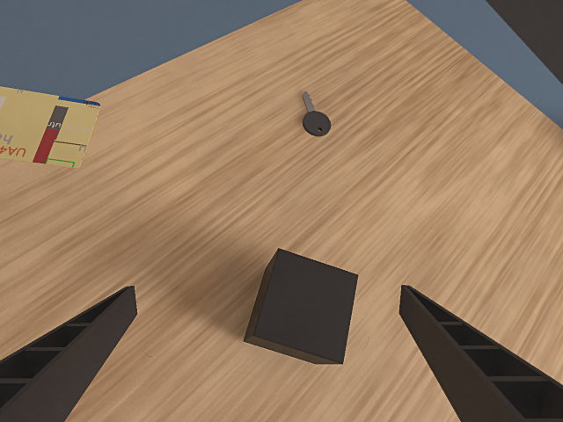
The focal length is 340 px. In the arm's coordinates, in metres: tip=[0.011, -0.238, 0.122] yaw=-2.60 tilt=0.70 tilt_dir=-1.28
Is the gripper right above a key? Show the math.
Key: at (314, 119)
Going straight down, the gripper lands at: (247, 320)
Gap right in the image ≈ 0.048 m
Gap up in the image ≈ 0.153 m
Image right, in the arm's axes = (cos(yaw), sin(yaw)) = (cos(-2.60), sin(-2.60)) = (-0.857, -0.516)
Image up, in the arm's axes = (-sin(yaw), cos(yaw)) = (0.516, -0.857)
Move = gap right × image right + gap up × image up = 0.048 × (-0.857, -0.516) + 0.153 × (0.516, -0.857) = (0.038, -0.156) m
New position = tip + move = (0.011, -0.238) + (0.038, -0.156) = (0.049, -0.394) m
Distance to move = √(0.038² + (-0.156)²) = 0.161 m
Lined up (within 0.02 m)? 0.161 ≥ 0.02, so no
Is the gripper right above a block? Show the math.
Block: at (303, 309)
Going straight down, the gripper lands at: (247, 320)
Gap right in the image ≈ 0.022 m
Gap up in the image ≈ 0.000 m
Image right, in the arm's axes = (cos(yaw), sin(yaw)) = (cos(-2.60), sin(-2.60)) = (-0.857, -0.516)
Image up, in the arm's axes = (-sin(yaw), cos(yaw)) = (0.516, -0.857)
Move = gap right × image right + gap up × image up = 0.022 × (-0.857, -0.516) + 0.000 × (0.516, -0.857) = (-0.019, -0.011) m
New position = tip + move = (0.011, -0.238) + (-0.019, -0.011) = (-0.008, -0.249) m
Distance to move = √((-0.019)² + (-0.011)²) = 0.022 m
Lined up (within 0.02 m)? 0.022 ≥ 0.02, so no
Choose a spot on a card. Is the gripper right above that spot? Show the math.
Card: at (45, 127)
Going straight down, the gripper lands at: (247, 320)
Gap right in the image ≈ -0.137 m
Gap up in the image ≈ 0.119 m
Image right, in the arm's axes = (cos(yaw), sin(yaw)) = (cos(-2.60), sin(-2.60)) = (-0.857, -0.516)
Image up, in the arm's axes = (-sin(yaw), cos(yaw)) = (0.516, -0.857)
Move = gap right × image right + gap up × image up = -0.137 × (-0.857, -0.516) + 0.119 × (0.516, -0.857) = (0.179, -0.031) m
New position = tip + move = (0.011, -0.238) + (0.179, -0.031) = (0.190, -0.269) m
Distance to move = √(0.179² + (-0.031)²) = 0.182 m
Lined up (within 0.02 m)? 0.182 ≥ 0.02, so no
